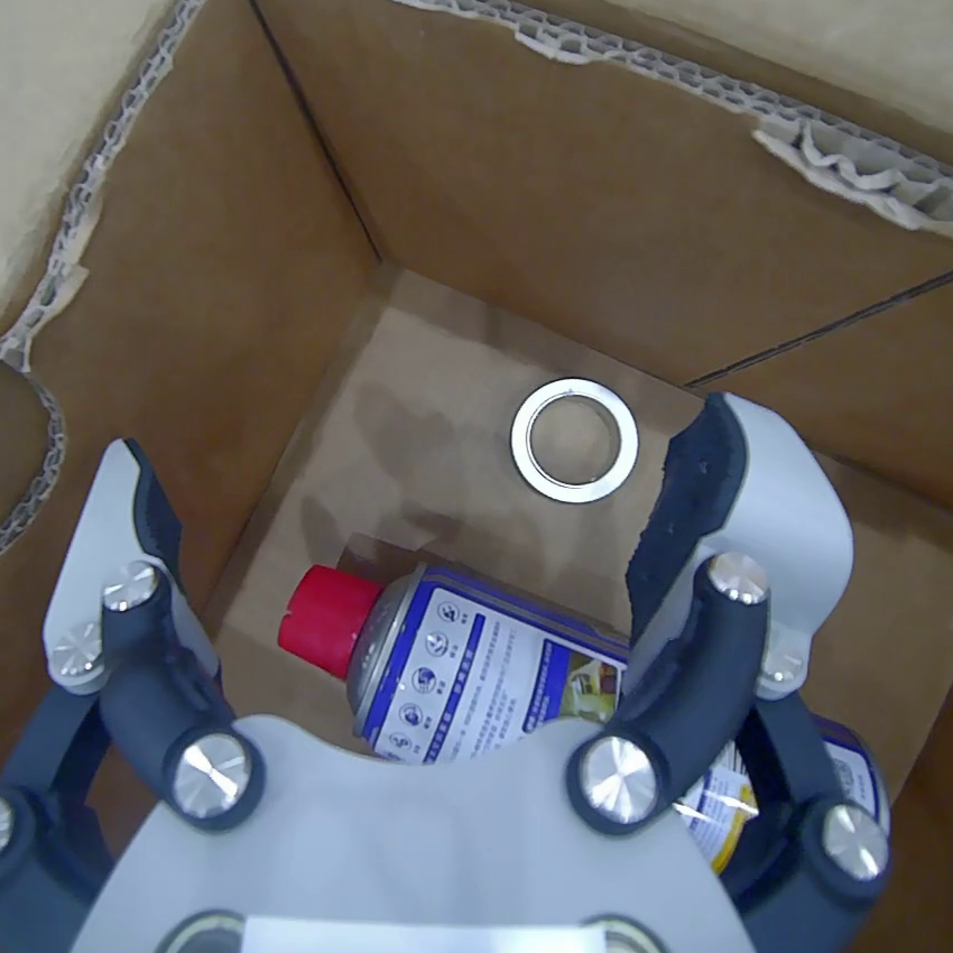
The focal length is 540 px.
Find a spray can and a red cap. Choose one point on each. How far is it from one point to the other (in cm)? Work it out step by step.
Spray can: pixel (456, 662), depth ≈ 15.9 cm
Red cap: pixel (327, 604), depth ≈ 18.2 cm
Offset across the image ≈ 4.4 cm
Depth offset = 18.2 − 15.9 = 2.3 cm
Total distance = √(offset across the image² + depth offset²) = √(4.4² + 2.3²) = 5.0 cm
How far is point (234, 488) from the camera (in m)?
0.202
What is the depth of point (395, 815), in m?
0.055
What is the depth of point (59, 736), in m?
0.073
